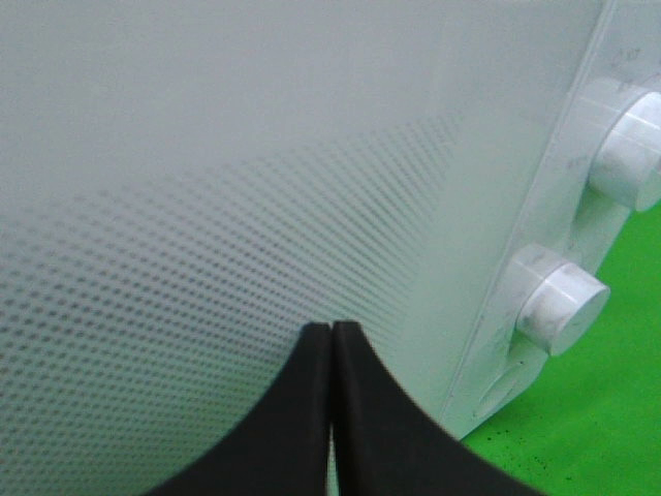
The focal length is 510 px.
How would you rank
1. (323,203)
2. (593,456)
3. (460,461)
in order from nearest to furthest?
1. (460,461)
2. (323,203)
3. (593,456)

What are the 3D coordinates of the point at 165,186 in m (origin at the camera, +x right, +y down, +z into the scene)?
(-0.027, -0.006, 0.084)

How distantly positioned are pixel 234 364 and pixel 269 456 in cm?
5.2

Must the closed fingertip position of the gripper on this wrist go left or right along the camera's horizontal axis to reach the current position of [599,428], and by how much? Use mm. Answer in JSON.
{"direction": "right", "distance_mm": 165}

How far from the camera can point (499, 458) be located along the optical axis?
0.955 feet

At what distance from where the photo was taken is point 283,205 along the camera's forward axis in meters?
0.104

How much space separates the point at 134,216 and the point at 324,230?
4.5cm

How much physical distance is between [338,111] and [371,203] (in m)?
0.029

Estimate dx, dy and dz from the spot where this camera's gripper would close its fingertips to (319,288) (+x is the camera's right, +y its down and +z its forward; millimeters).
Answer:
(-2, -16, 5)

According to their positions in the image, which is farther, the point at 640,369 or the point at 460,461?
the point at 640,369

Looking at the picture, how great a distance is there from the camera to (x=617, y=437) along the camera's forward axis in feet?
1.014

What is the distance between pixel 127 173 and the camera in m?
0.079

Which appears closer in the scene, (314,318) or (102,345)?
(102,345)

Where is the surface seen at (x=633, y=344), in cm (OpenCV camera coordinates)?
(22.2, 8.7, 37.5)

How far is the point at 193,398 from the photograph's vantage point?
0.113 meters

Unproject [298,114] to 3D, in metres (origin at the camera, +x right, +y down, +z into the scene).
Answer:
(-0.006, -0.021, 0.096)

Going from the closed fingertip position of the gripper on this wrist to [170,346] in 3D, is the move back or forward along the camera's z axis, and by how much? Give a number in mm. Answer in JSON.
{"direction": "back", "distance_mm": 19}

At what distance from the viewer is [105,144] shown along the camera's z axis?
0.075m

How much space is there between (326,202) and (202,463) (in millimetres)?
61

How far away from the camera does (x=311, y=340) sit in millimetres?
105

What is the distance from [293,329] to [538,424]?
248 millimetres

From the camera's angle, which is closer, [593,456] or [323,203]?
[323,203]

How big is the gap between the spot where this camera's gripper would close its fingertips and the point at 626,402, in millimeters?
297

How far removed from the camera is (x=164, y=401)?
0.355ft

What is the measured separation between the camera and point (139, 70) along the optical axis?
0.241 feet

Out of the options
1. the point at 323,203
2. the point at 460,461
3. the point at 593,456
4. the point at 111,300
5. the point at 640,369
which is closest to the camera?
the point at 460,461

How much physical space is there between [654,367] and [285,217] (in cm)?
36.1
